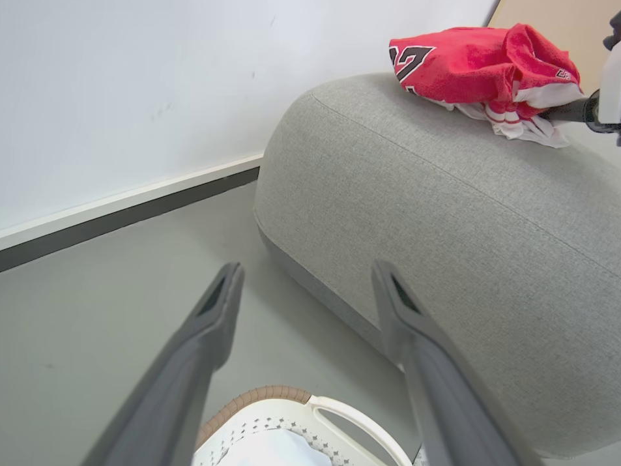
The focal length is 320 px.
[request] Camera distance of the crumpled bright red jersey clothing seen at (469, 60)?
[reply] 36.1 centimeters.
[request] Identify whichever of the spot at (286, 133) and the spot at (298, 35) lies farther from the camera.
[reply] The spot at (298, 35).
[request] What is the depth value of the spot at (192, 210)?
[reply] 67.6 centimeters.
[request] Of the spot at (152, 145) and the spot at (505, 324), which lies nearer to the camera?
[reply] The spot at (505, 324).
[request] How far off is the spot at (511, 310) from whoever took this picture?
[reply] 30.8 centimeters.
